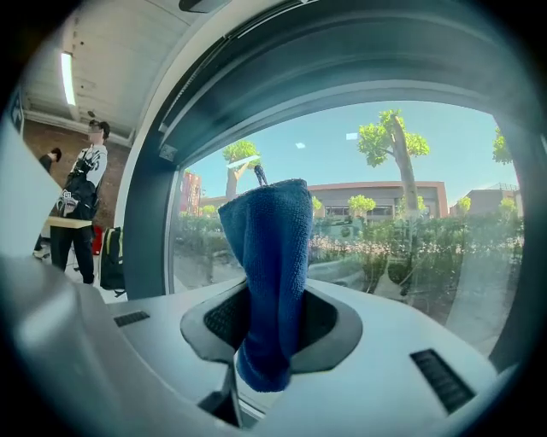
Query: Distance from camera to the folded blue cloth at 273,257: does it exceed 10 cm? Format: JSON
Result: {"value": false}
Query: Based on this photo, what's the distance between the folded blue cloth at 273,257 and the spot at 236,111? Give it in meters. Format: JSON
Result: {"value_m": 0.216}
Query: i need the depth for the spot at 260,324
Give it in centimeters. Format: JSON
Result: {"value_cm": 7.1}
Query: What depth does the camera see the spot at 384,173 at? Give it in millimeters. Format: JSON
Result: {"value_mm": 125}
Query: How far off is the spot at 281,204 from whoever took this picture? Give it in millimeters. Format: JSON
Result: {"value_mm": 77}
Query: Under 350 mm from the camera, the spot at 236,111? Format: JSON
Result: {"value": true}
